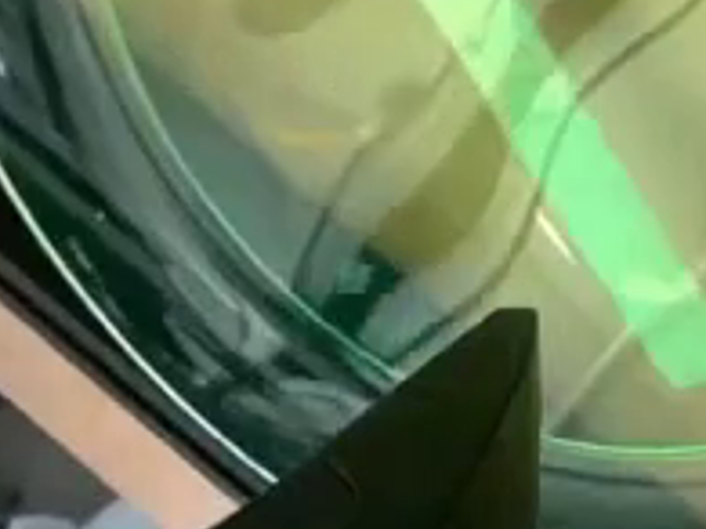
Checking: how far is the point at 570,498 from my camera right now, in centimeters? About 18.9 centimeters.
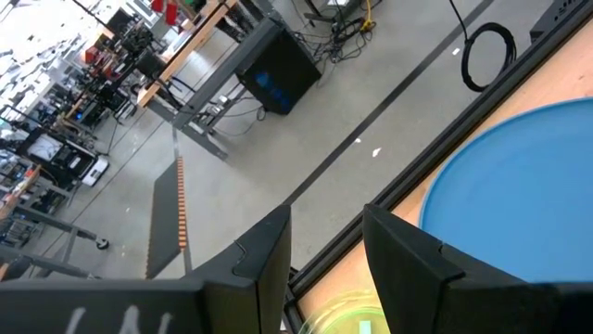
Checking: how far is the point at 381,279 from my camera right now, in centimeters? About 8.8 centimeters.
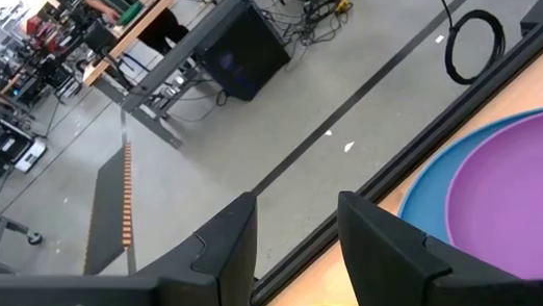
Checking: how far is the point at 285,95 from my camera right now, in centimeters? About 222.2 centimeters.
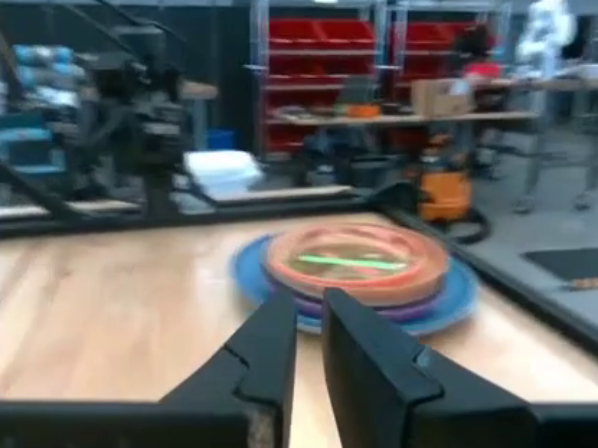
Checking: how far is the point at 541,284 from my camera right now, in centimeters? About 256.9 centimeters.
